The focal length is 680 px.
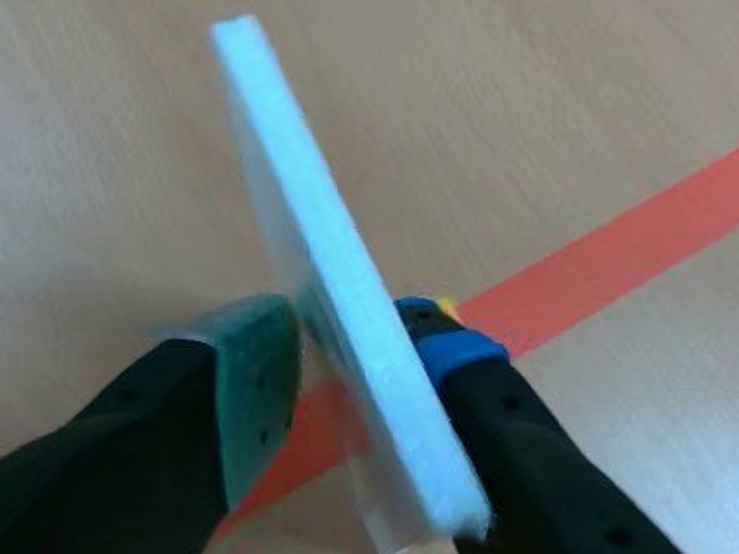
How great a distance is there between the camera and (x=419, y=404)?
0.244 feet

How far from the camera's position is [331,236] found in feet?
0.261

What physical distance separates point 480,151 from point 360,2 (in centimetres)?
6.5

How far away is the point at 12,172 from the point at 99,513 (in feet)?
0.506

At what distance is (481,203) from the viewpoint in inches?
7.69

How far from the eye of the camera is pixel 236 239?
0.630 ft

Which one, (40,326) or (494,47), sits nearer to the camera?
(40,326)

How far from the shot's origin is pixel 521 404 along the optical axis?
0.086m

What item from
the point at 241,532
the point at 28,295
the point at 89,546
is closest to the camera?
the point at 89,546

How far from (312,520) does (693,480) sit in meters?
0.098

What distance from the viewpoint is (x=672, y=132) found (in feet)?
0.666

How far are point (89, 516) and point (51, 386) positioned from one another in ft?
0.381

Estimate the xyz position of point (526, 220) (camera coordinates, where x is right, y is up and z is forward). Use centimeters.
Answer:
(4.5, 1.6, 19.3)

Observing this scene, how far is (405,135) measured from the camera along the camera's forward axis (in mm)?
203

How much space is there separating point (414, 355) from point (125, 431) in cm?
3.5

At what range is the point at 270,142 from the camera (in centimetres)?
8.3

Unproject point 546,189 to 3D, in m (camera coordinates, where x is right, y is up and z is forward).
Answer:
(0.052, 0.025, 0.197)

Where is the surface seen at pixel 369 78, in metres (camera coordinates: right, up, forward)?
(0.000, 0.061, 0.210)

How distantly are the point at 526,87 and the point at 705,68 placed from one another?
0.192 feet

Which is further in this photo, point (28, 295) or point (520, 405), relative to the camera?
point (28, 295)

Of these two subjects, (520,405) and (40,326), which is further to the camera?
(40,326)

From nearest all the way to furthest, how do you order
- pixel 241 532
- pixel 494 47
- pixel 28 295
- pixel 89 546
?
pixel 89 546 < pixel 241 532 < pixel 28 295 < pixel 494 47

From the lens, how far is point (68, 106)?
207 millimetres
